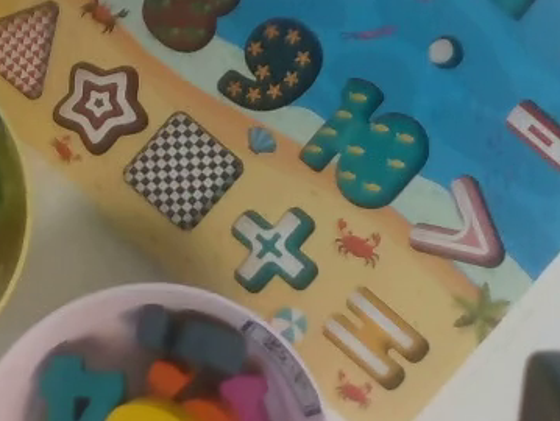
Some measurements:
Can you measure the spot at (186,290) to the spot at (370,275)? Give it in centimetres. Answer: 8.0 cm
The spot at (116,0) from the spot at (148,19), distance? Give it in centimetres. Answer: 1.4 cm
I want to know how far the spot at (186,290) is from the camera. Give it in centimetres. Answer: 31.0 cm
